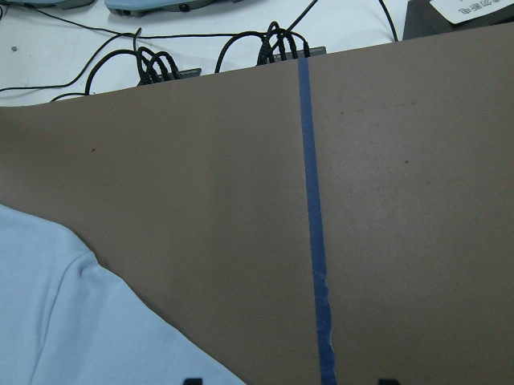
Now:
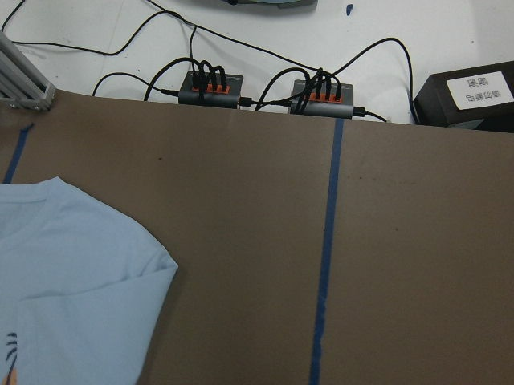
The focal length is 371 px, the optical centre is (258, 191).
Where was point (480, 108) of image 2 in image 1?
[480, 17]
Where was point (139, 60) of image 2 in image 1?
[94, 83]
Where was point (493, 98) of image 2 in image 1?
[493, 4]
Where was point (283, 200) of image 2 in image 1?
[246, 161]
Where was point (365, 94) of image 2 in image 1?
hidden
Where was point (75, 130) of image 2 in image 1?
[1, 143]
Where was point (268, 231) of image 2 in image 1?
[230, 202]
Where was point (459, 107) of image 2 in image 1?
[453, 22]
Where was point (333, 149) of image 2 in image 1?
[301, 91]
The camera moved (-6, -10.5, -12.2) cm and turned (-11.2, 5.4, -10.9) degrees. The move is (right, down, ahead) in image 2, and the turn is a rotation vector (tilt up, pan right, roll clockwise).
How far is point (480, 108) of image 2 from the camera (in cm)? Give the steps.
In image 1: (480, 17)
Lens distortion: small
Corrected for the turn = (480, 17) rotated by (11.2, -5.4, 10.9) degrees = (492, -21)
Disparity in y = -21 - 108 = -129 px
Pixels from centre = -21 - 191 = -212 px
Depth = (focal length * move down - pixels from centre * move ahead) / disparity = (371 * (-10.5) - (-212) * (-12.2)) / (-129) = (-3895.5 - 2586.4) / (-129) = -6481.9 / (-129) = 50.2 cm
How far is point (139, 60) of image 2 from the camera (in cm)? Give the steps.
In image 1: (94, 83)
Lens distortion: small
Corrected for the turn = (94, 83) rotated by (11.2, -5.4, 10.9) degrees = (67, -47)
Disparity in y = -47 - 60 = -107 px
Pixels from centre = -47 - 191 = -238 px
Depth = (focal length * move down - pixels from centre * move ahead) / disparity = (371 * (-10.5) - (-238) * (-12.2)) / (-107) = (-3895.5 - 2903.6) / (-107) = -6799.1 / (-107) = 63.5 cm
